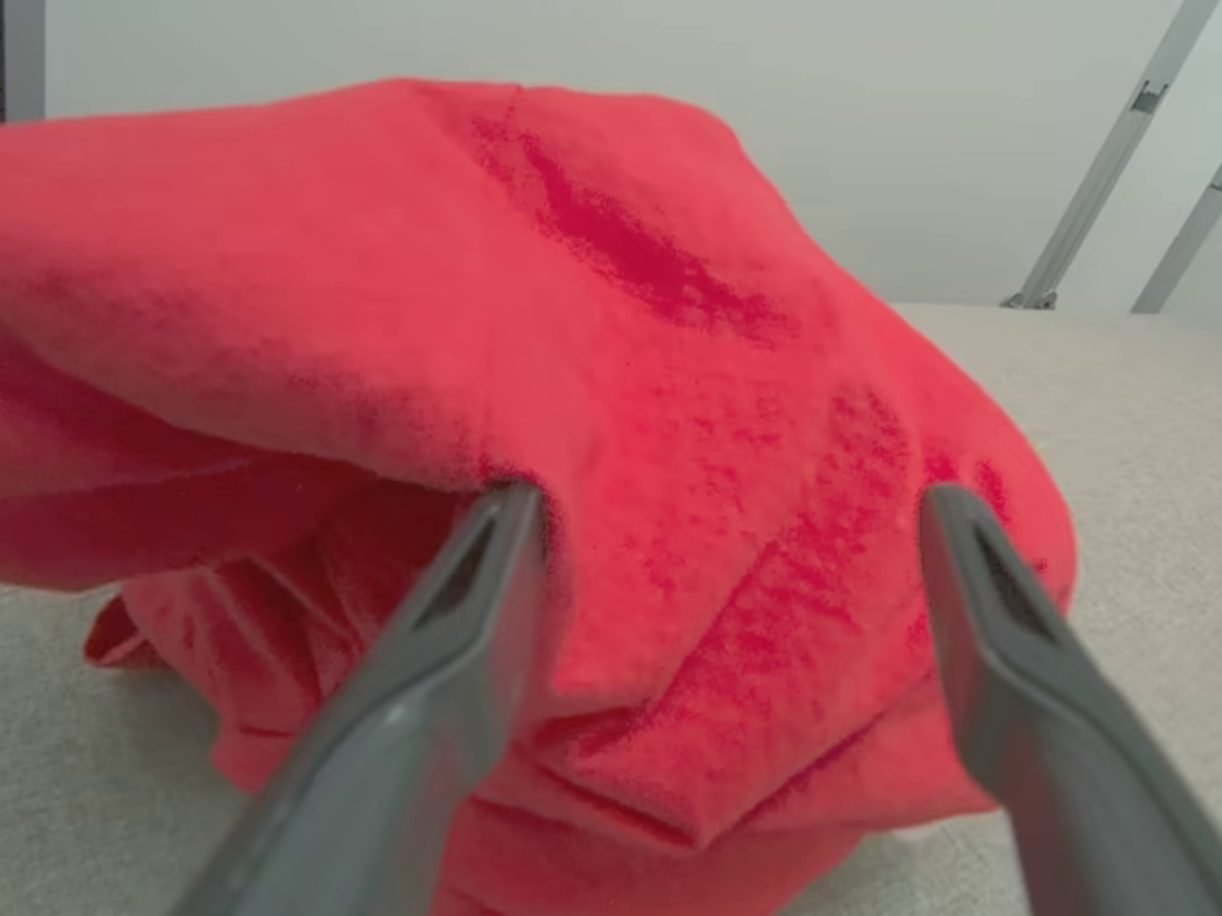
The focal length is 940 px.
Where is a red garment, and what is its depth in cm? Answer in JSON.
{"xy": [160, 347], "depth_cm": 9.3}
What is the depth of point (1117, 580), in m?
0.35
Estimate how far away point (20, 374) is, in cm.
9.7
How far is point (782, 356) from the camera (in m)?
0.14
